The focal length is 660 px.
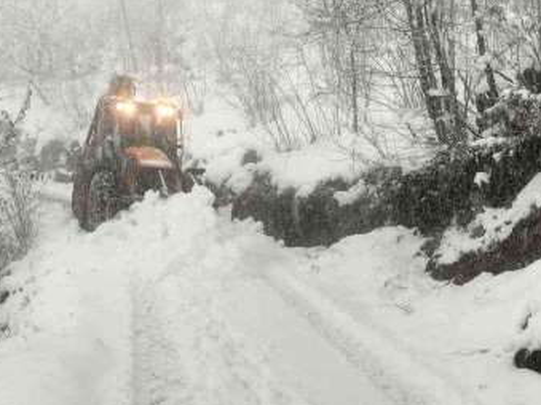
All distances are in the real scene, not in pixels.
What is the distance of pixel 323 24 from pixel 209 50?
20299 millimetres

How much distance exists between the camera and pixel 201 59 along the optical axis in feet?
104

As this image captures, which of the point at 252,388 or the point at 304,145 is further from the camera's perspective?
the point at 304,145

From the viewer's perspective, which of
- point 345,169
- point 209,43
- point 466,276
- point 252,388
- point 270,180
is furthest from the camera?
point 209,43

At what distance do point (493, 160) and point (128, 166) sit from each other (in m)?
8.96

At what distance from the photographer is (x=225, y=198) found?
1621 centimetres

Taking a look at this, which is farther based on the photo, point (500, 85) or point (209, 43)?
point (209, 43)

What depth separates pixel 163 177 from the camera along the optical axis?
14901mm

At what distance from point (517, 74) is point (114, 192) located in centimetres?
1001

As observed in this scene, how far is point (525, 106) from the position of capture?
8153mm

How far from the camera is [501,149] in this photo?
856 cm

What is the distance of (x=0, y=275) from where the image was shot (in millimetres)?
16050

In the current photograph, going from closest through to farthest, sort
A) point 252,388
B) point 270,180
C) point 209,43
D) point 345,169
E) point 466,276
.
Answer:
point 252,388 → point 466,276 → point 345,169 → point 270,180 → point 209,43

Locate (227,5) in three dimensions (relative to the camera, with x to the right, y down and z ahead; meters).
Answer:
(-2.20, -10.06, 33.76)

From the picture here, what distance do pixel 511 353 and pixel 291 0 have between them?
1096 cm

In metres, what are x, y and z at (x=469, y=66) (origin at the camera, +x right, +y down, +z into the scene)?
(2.78, -1.90, 9.27)

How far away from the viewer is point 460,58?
1012cm

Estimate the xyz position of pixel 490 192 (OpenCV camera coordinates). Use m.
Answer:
(2.92, -0.14, 8.84)

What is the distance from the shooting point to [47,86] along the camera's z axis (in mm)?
34432

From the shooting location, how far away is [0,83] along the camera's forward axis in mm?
38382

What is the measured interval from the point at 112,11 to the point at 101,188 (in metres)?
25.5

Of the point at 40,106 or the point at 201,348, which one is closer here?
the point at 201,348

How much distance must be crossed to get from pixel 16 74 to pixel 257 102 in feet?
90.3
